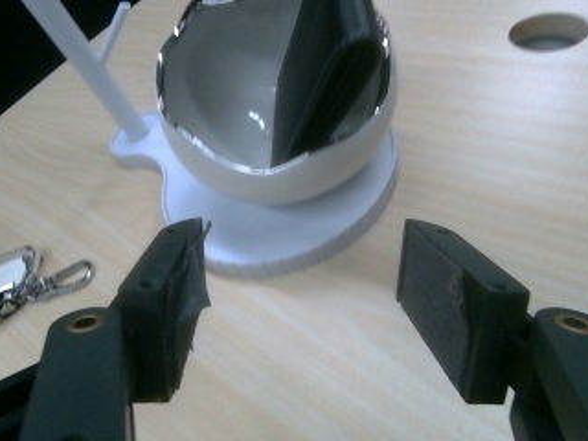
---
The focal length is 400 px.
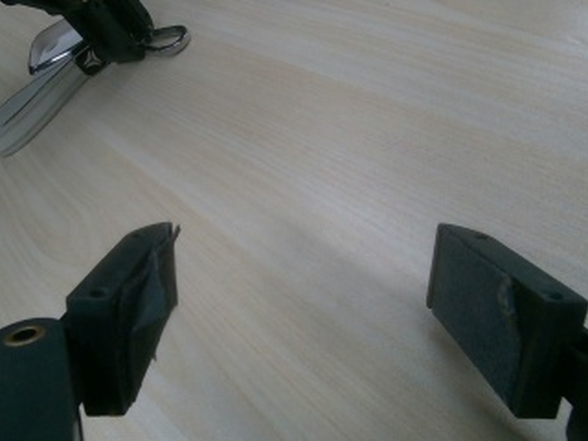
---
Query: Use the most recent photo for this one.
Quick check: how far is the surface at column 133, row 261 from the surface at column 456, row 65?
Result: ~0.142 m
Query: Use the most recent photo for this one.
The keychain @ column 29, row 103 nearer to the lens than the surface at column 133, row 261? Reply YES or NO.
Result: NO
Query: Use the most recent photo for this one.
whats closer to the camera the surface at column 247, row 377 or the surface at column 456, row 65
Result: the surface at column 247, row 377
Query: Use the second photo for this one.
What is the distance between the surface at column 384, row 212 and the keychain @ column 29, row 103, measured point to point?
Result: ~0.220 m
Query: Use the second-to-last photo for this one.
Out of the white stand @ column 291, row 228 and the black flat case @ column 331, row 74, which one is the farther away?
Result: the white stand
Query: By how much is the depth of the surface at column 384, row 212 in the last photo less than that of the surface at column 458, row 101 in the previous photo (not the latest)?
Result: 0.144 m
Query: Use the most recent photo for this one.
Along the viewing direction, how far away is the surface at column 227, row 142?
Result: ~0.179 m
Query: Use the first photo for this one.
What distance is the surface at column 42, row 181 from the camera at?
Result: ~0.367 m
